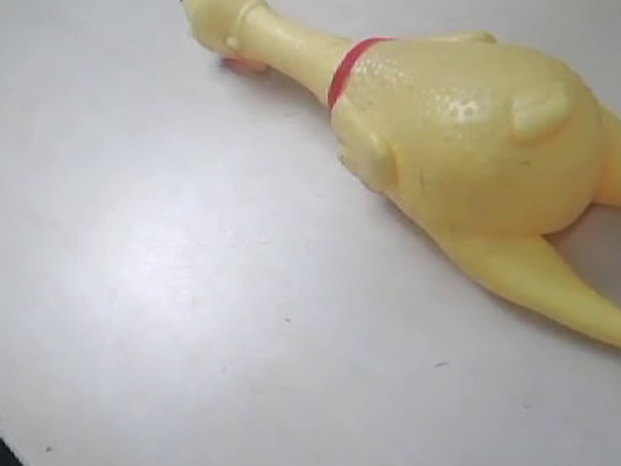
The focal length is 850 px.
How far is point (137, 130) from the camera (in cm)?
51.9
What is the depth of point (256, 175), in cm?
46.4
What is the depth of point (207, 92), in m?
0.51
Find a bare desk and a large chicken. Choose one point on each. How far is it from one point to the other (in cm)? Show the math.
Bare desk: at (149, 292), depth ≈ 45.2 cm
Large chicken: at (475, 138), depth ≈ 33.5 cm
Difference in the image plane ≈ 15.5 cm
Depth difference = 45.2 - 33.5 = 11.7 cm
Total distance = sqrt(difference in the image plane^2 + depth difference^2) = sqrt(15.5^2 + 11.7^2) = 19.4 cm
